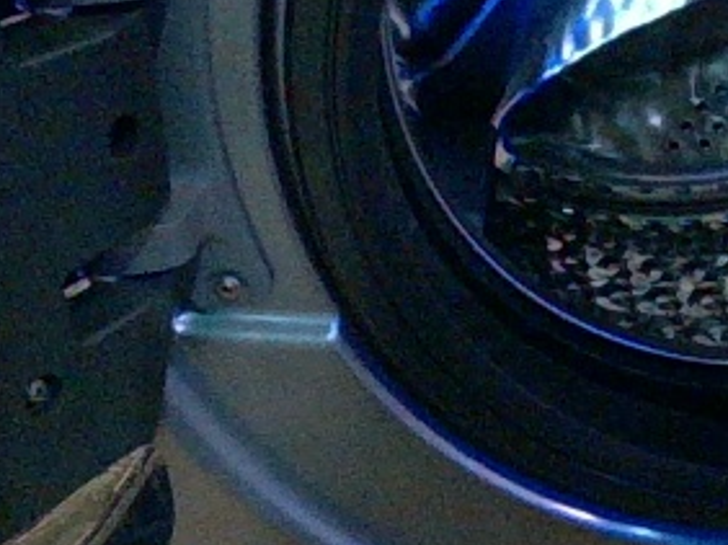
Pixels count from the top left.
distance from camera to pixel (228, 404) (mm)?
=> It's roughly 388 millimetres from the lens.
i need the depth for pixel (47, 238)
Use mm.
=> 281 millimetres from the camera.
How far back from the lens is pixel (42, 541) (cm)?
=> It's about 8.5 centimetres away.
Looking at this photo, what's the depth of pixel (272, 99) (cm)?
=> That's 32.7 centimetres.
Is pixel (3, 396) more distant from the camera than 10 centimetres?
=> Yes.
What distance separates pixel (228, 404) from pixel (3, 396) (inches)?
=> ~4.6 inches
